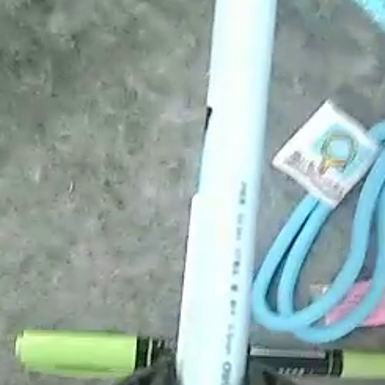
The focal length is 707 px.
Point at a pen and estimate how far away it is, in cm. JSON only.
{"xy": [236, 131], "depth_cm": 12.8}
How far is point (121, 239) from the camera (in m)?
0.252
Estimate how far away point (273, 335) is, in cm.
26.1
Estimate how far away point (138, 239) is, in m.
0.253
